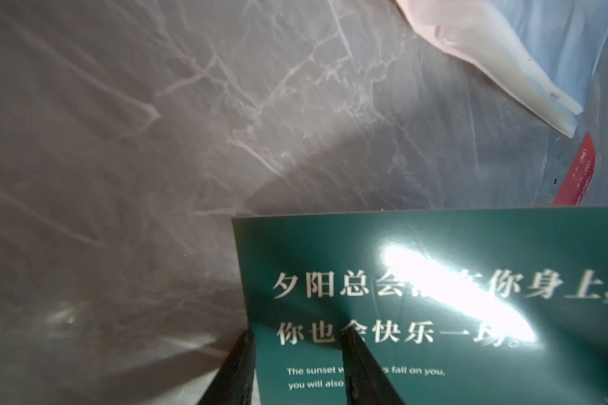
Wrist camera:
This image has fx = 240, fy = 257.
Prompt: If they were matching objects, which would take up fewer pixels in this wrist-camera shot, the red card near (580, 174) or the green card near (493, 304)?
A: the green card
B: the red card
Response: B

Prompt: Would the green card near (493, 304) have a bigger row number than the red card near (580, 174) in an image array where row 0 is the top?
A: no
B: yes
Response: B

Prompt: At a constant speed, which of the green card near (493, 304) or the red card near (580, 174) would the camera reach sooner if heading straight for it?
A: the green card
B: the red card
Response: A

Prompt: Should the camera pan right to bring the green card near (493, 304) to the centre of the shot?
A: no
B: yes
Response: B

